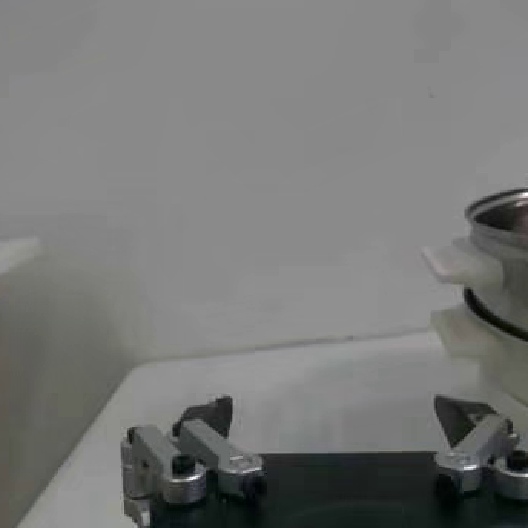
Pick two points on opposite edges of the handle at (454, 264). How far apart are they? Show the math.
True span ≈ 5.3 cm
Opposite edges: (427, 264), (501, 264)
Apparent span = 501 − 427 = 74 px
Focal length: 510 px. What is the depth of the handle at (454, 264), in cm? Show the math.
Distance from the camera = focal length × true span / apparent span = 510 × 5.3 / 74 = 36.5 cm
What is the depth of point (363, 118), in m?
0.646
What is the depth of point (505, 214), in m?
0.463
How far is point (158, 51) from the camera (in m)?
0.617
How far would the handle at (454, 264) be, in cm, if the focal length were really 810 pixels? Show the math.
Distance from the camera = focal length × true span / apparent span = 810 × 5.3 / 74 = 58.0 cm
